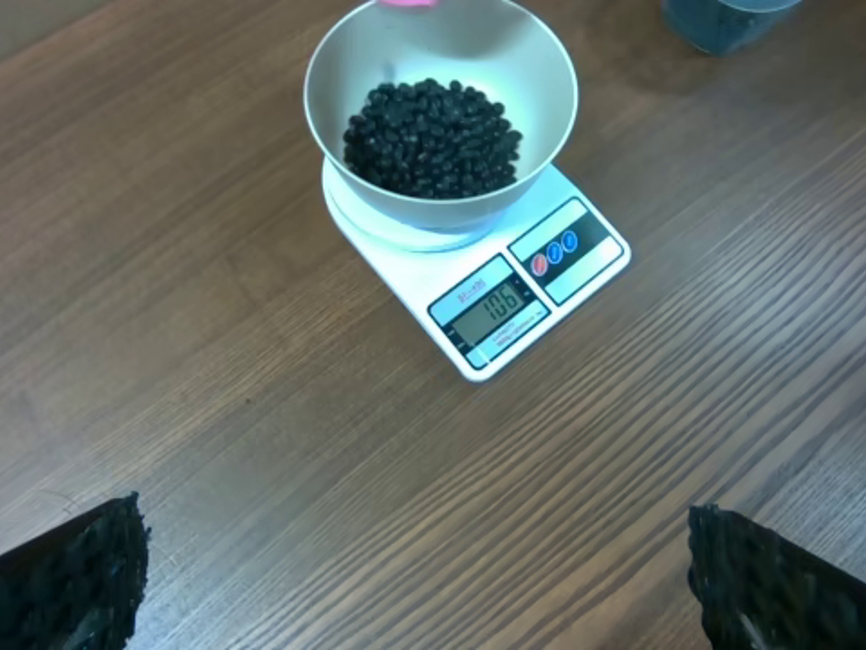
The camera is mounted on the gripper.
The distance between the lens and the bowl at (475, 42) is 409 millimetres.
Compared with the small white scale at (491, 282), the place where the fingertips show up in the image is lower.
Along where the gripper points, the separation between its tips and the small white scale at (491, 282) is 302 millimetres.
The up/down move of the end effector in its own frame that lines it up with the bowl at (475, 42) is 71 millimetres up.
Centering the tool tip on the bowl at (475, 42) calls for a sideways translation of 31 millimetres to the right.
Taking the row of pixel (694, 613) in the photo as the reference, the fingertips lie above it.
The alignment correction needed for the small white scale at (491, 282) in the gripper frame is 41 millimetres to the right and 77 millimetres down.
